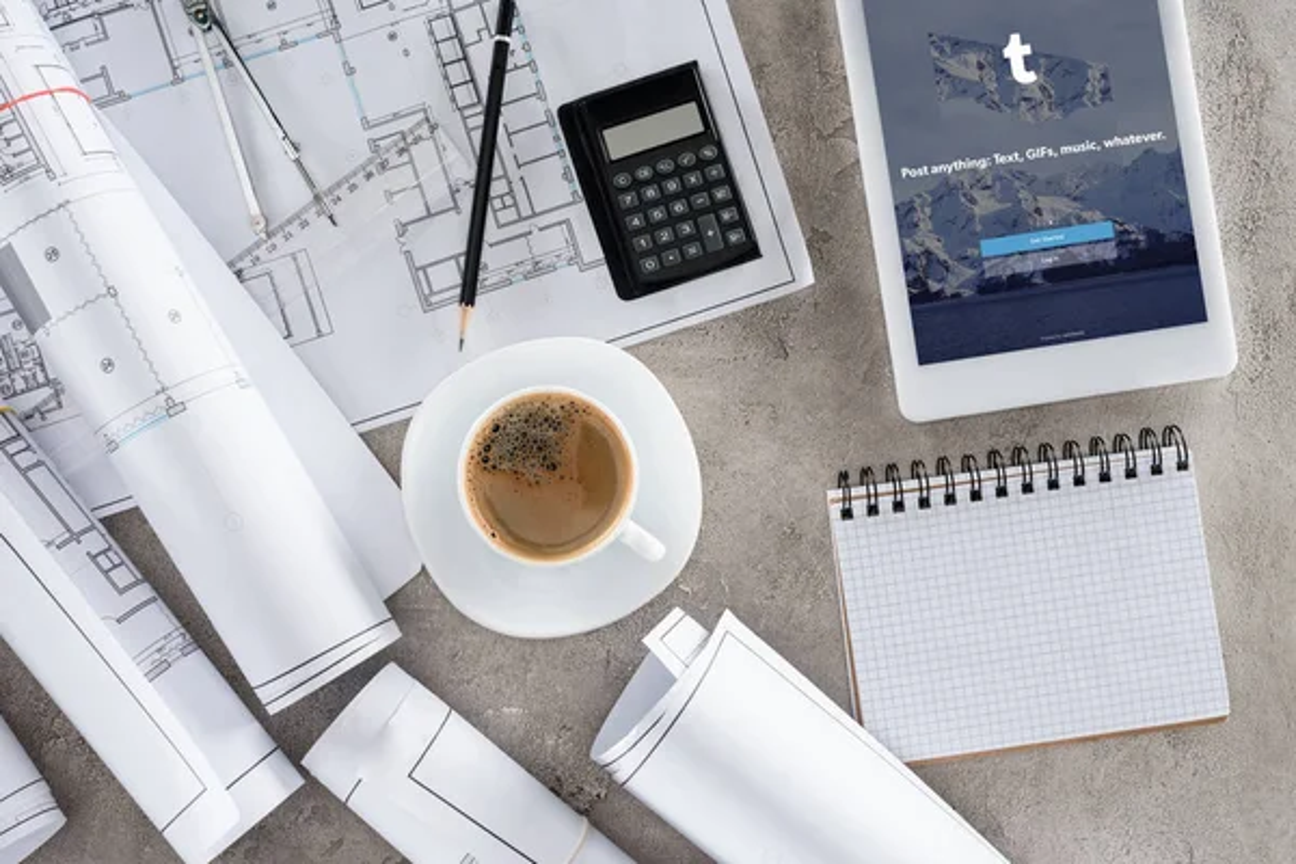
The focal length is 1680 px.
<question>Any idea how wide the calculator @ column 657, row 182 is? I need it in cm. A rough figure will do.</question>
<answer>approximately 8 centimetres</answer>
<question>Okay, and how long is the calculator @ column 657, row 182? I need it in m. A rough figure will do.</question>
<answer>approximately 0.11 metres</answer>
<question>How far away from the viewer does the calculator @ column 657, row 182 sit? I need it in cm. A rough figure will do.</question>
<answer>approximately 87 centimetres</answer>
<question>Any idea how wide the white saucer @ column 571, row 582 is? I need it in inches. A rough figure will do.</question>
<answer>approximately 6 inches</answer>
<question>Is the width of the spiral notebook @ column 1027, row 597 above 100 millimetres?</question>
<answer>yes</answer>
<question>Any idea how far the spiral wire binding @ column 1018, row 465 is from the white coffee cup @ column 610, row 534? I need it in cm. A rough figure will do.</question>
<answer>approximately 24 centimetres</answer>
